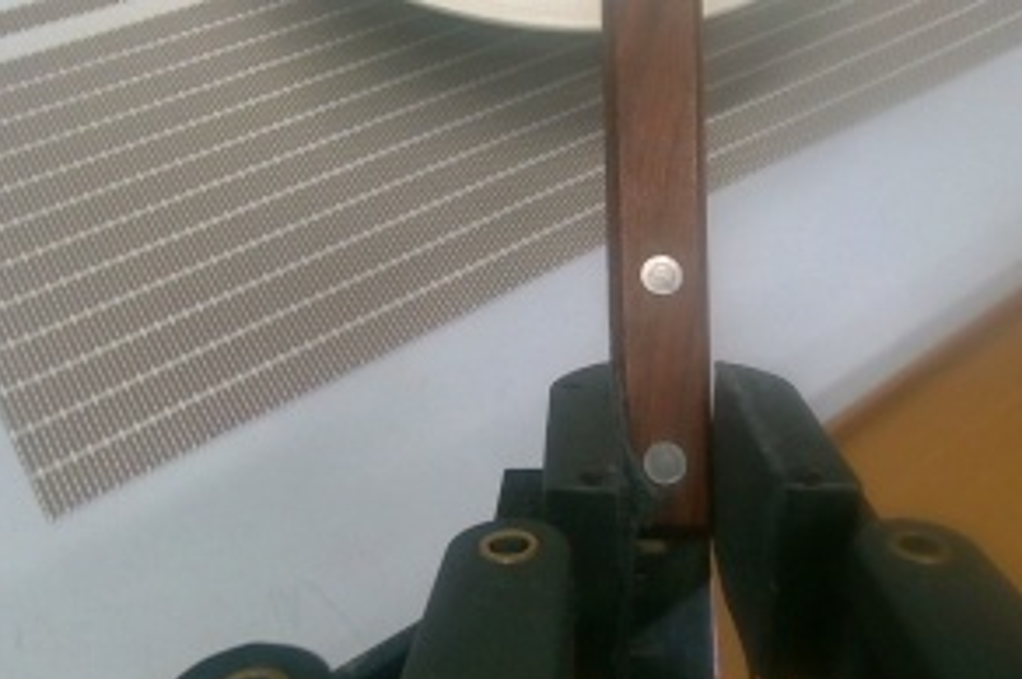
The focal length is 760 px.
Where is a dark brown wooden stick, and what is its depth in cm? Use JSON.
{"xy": [663, 183], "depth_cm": 10.2}
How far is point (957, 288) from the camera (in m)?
0.24
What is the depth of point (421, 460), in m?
0.19
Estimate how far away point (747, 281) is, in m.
0.23
